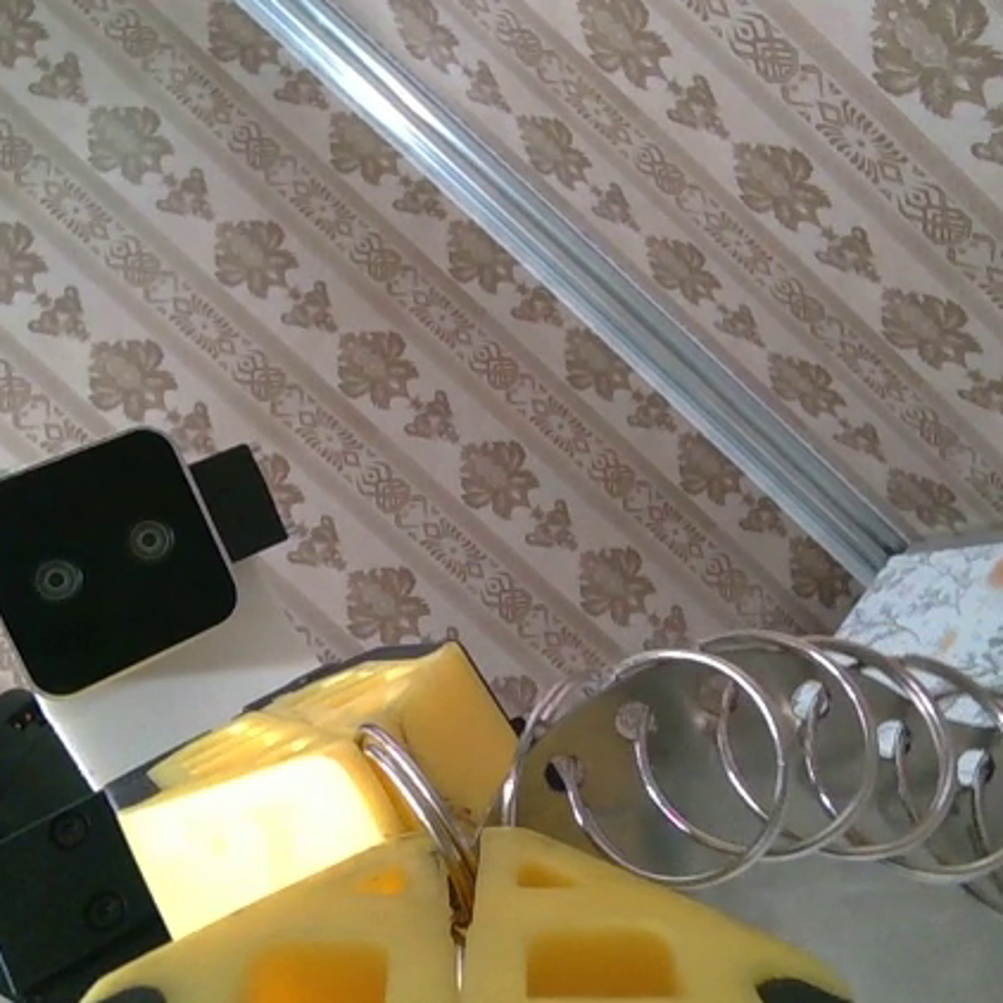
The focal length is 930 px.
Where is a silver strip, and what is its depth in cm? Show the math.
Position in the image: (607, 298)
Edge pixels: (530, 270), (571, 226)
Size in pixels = √((571 - 530)² + (270 - 226)²) = 60 px
Actual size ≈ 4.9 cm
Depth = focal length · actual size / size in pixels = 930 · 4.9 / 60 = 76.0 cm
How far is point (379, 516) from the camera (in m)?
0.759
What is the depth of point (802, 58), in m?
0.509
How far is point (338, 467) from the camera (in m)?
0.758
